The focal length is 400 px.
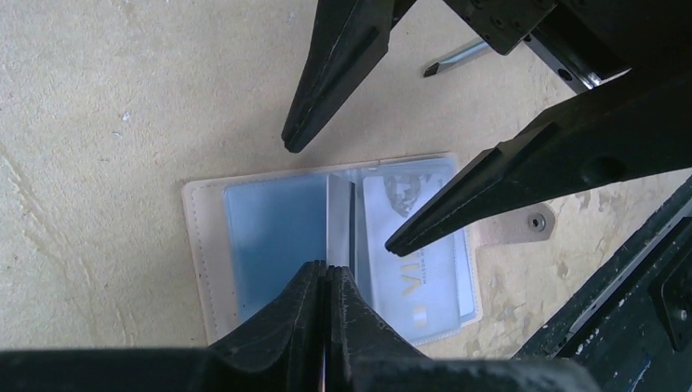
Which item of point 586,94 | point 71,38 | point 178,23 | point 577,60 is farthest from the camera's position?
point 178,23

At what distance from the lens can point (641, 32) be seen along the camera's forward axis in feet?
0.289

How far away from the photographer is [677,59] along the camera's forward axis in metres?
0.074

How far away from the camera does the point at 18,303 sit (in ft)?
0.448

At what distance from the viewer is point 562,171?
0.097 meters

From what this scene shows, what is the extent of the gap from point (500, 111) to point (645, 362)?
0.258 m

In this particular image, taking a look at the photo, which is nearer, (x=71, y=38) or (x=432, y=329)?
(x=71, y=38)

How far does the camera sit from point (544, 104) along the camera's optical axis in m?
0.298

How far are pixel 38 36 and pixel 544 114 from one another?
0.570ft

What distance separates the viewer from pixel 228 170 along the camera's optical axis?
0.177 m

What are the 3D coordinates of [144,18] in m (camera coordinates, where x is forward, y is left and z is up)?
(0.165, 0.083, 0.073)

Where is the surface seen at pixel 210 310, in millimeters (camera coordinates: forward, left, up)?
(168, 57, -49)

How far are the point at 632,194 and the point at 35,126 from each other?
428 millimetres

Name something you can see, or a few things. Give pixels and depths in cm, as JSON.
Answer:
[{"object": "credit card", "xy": [413, 269], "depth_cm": 20.9}, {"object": "open card holder", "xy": [273, 241], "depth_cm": 18.2}]

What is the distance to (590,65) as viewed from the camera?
12.7 centimetres

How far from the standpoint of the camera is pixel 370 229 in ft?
0.656

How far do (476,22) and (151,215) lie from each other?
14.3cm

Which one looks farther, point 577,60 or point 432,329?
point 432,329
